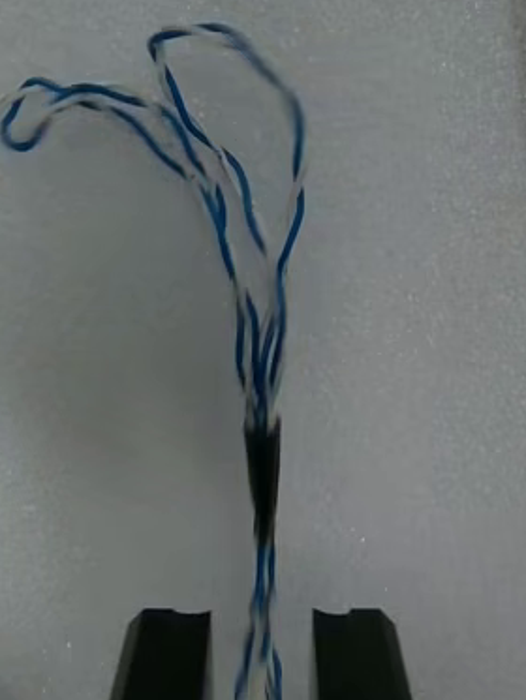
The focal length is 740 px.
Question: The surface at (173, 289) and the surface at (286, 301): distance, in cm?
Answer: Estimated: 2 centimeters.

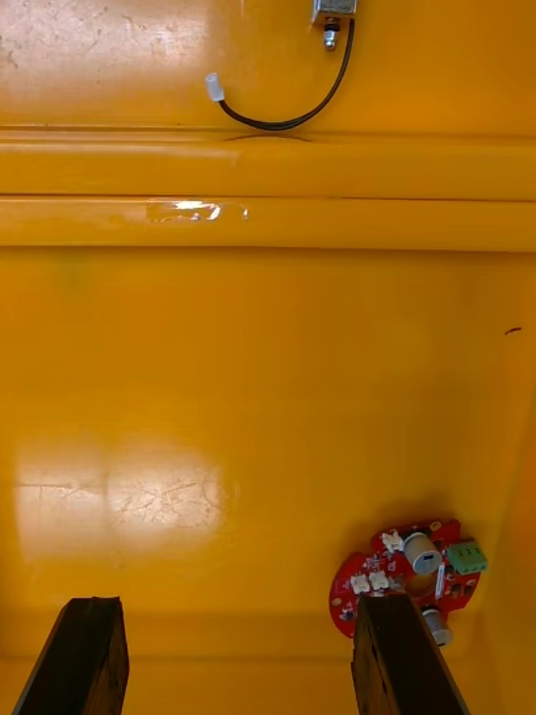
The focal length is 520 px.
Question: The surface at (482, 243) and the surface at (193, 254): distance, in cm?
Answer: Estimated: 12 centimeters.

